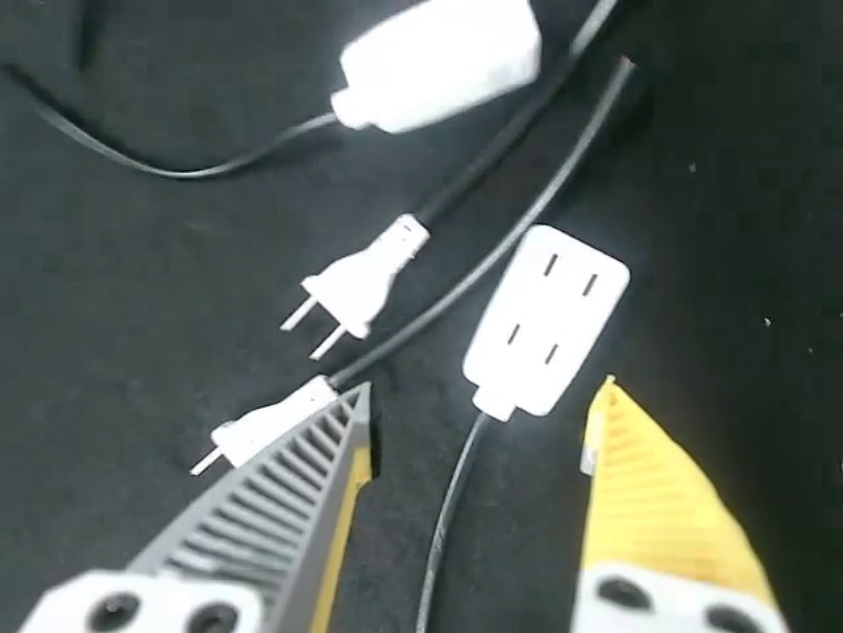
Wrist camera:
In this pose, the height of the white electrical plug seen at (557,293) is 20 mm.
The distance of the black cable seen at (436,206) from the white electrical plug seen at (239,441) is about 94 mm.
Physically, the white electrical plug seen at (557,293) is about 55 mm in length.
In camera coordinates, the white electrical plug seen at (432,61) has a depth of 151 mm.
